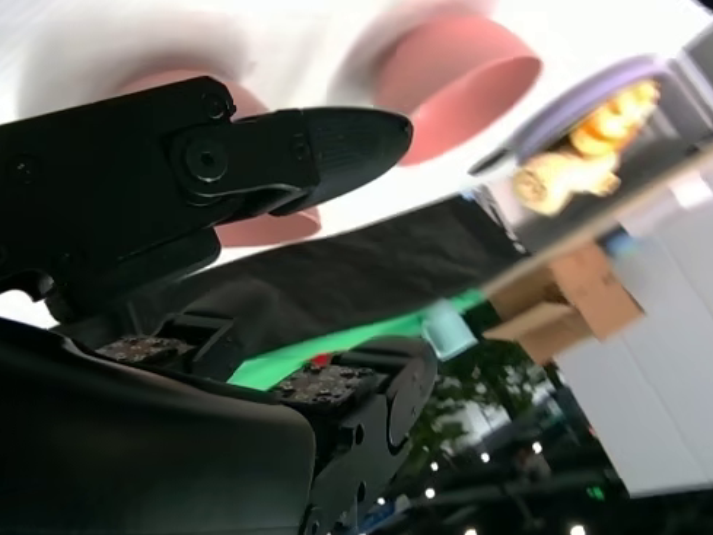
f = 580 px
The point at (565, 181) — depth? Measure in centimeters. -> 68.0 cm
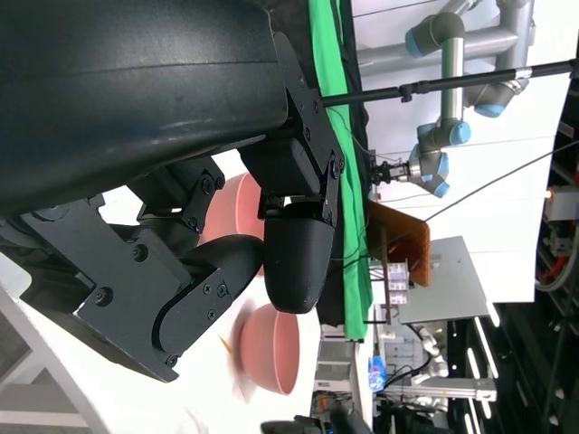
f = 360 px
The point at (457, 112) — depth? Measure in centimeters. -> 122.9 cm
